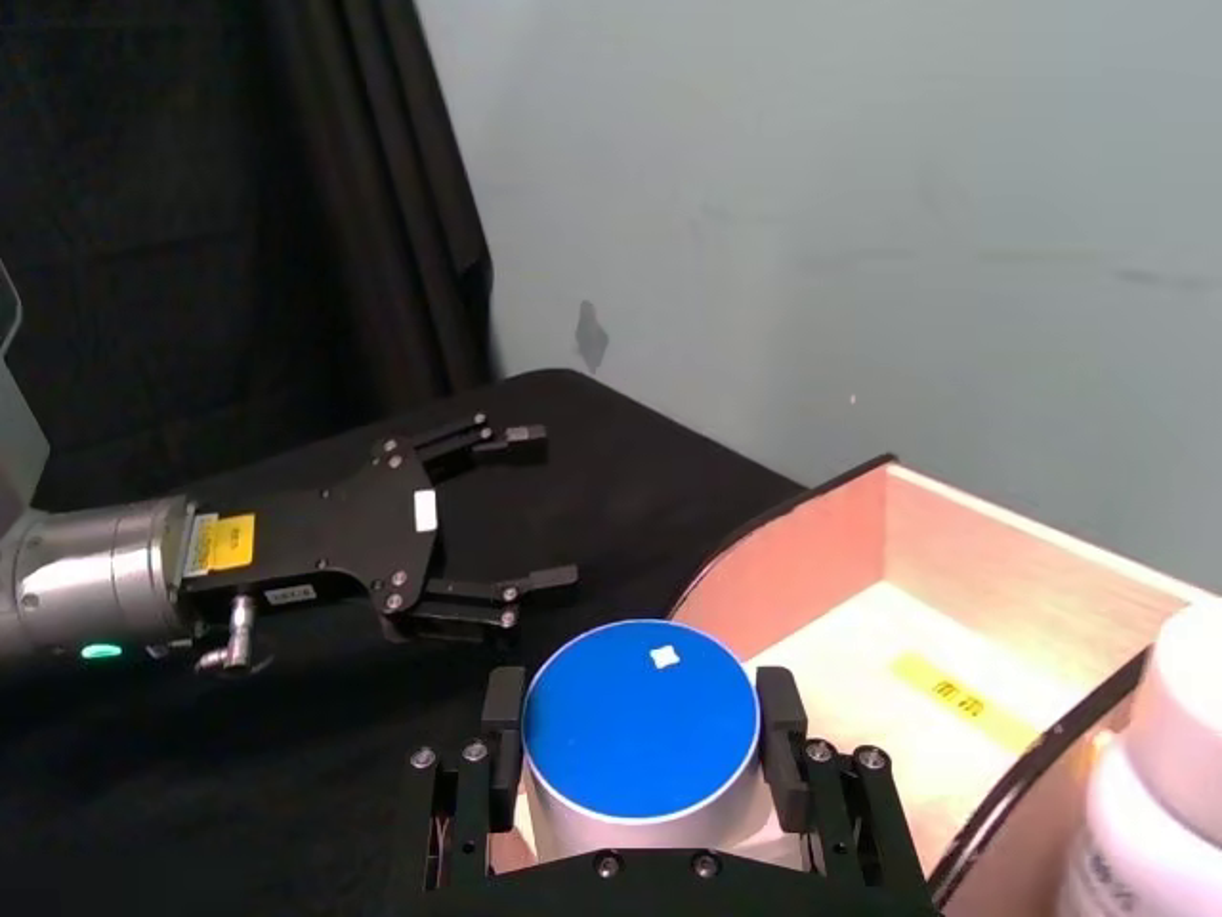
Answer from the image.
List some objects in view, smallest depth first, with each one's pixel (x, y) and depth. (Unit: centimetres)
1. white plastic bottle: [1150, 841]; 12.4 cm
2. wooden box: [986, 648]; 26.4 cm
3. black curtain: [233, 234]; 78.6 cm

